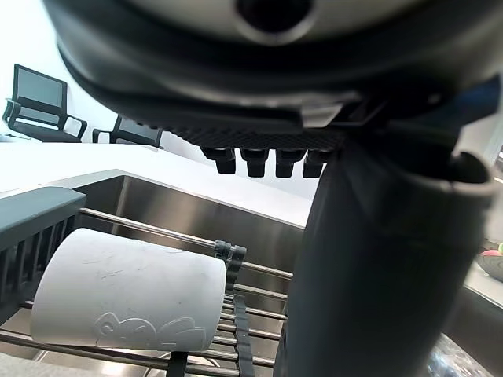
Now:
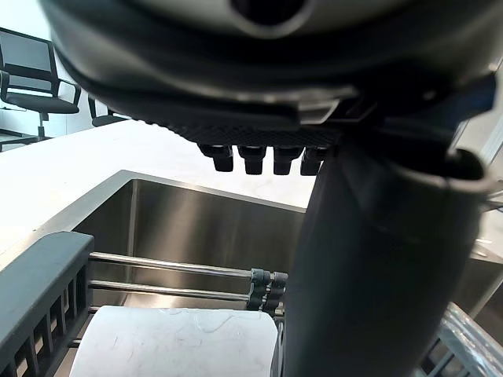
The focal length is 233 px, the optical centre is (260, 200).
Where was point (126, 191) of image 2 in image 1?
[116, 182]
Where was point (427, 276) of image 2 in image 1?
on the gripper
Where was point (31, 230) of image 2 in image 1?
[33, 185]
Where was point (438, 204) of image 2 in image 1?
on the gripper
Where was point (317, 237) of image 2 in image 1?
on the gripper
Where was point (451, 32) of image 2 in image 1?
on the gripper
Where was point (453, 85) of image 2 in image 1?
on the gripper
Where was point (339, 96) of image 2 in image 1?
on the gripper
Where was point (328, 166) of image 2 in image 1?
on the gripper
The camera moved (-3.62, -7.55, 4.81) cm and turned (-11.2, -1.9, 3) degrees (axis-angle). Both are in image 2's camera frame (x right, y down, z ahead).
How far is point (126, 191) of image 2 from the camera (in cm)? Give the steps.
Same point in image 1: (116, 182)
Lens distortion: small
Corrected for the turn = (116, 182) rotated by (11.2, 1.9, -3) degrees = (120, 143)
Disparity in y = 143 - 191 = -48 px
Pixels from centre = 143 - 200 = -57 px
Depth = (focal length × move down - pixels from centre × move ahead) / disparity = (233 × (-7.55) - (-57) × 4.81) / (-48) = (-1759.15 - (-274.17)) / (-48) = -1484.98 / (-48) = 30.9 cm
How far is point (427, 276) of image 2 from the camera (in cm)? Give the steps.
Same point in image 1: it moves with the camera, so can't triangulate
Depth ≈ 5.0 cm
